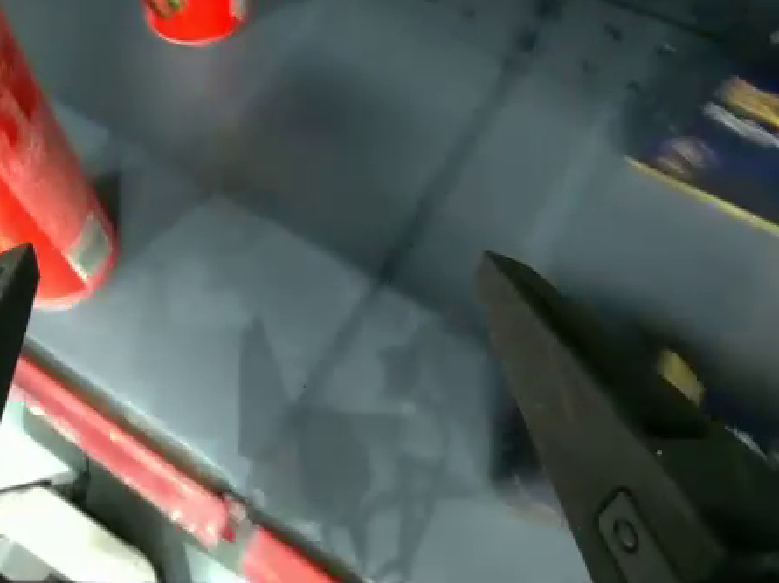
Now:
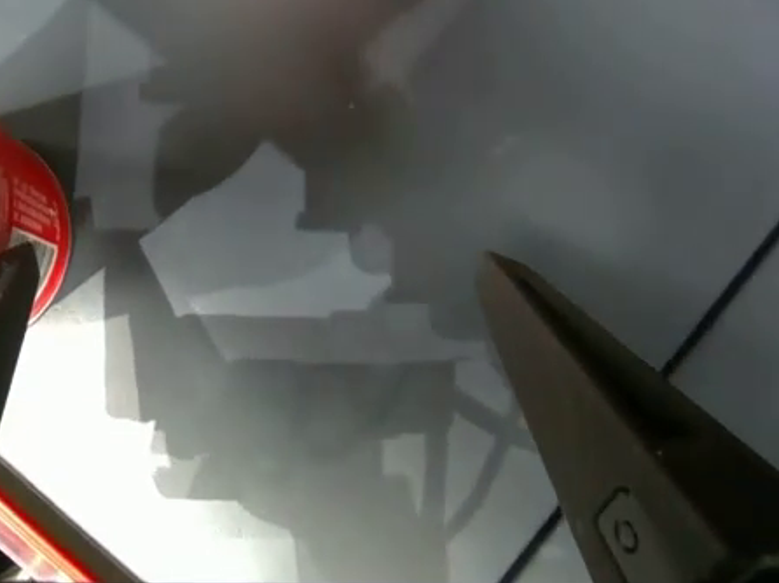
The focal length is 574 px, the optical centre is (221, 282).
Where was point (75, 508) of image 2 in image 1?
[78, 370]
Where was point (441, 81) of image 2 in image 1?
[275, 126]
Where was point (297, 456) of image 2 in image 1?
[209, 328]
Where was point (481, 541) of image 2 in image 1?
[326, 366]
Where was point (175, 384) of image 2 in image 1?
[134, 296]
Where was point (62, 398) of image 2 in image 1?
[69, 311]
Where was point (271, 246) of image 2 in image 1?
[186, 219]
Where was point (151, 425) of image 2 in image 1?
[121, 320]
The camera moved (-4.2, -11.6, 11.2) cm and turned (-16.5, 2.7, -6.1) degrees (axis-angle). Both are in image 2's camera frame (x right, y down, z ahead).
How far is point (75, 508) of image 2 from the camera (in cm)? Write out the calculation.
In image 1: (78, 370)
Lens distortion: small
Corrected for the turn = (78, 370) rotated by (16.5, -2.7, 6.1) degrees = (49, 186)
Shift in y = 186 − 508 = -322 px
Pixels from centre = 186 − 282 = -96 px
Depth = (focal length × move down − pixels from centre × move ahead) ÷ shift = (574 × (-11.6) − (-96) × 11.2) ÷ (-322) = (-6658.4 − (-1075.2)) ÷ (-322) = -5583.2 ÷ (-322) = 17.3 cm
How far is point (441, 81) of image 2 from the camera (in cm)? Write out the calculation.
In image 1: (275, 126)
Lens distortion: small
Corrected for the turn = (275, 126) rotated by (16.5, -2.7, 6.1) degrees = (281, -65)
Shift in x = 281 − 441 = -160 px
Pixels from centre = 281 − 221 = 60 px
Depth = (focal length × move right − pixels from centre × move ahead) ÷ shift = (574 × (-4.2) − 60 × 11.2) ÷ (-160) = (-2410.8 − 672) ÷ (-160) = -3082.8 ÷ (-160) = 19.3 cm
